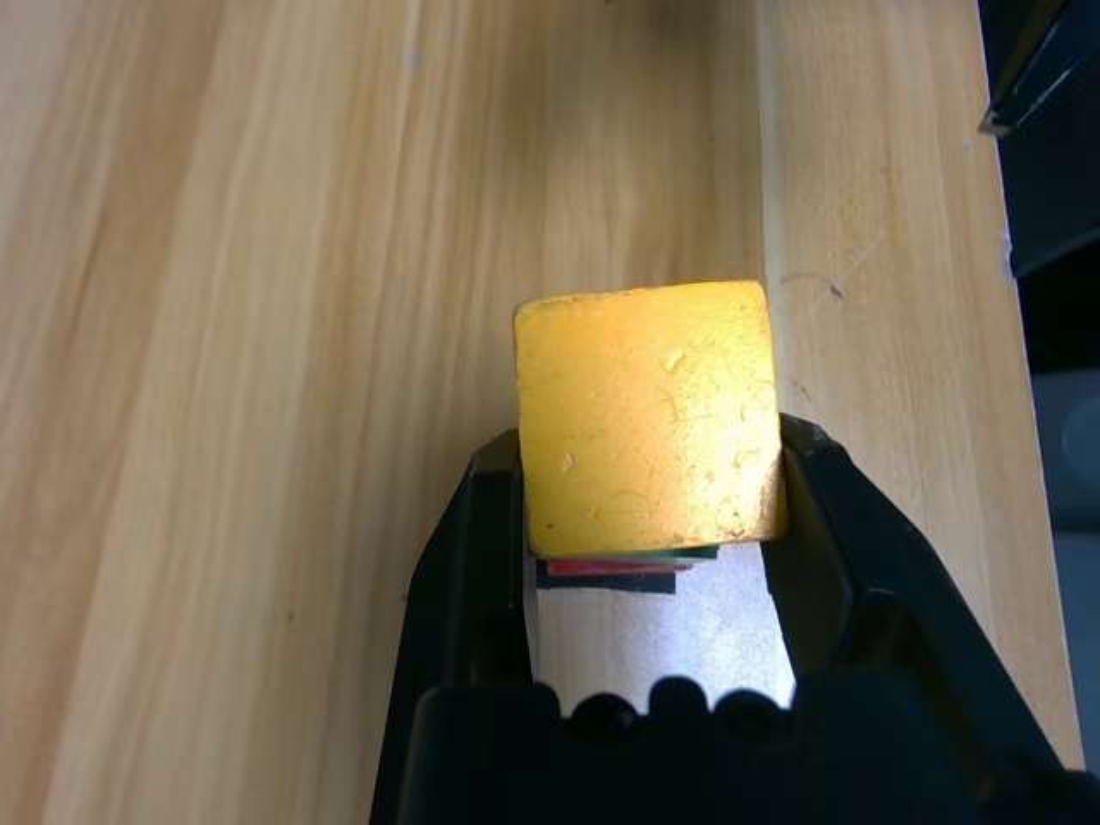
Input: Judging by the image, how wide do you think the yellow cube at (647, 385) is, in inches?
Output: 1.6 inches.
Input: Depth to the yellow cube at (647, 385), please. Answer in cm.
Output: 10.7 centimeters.
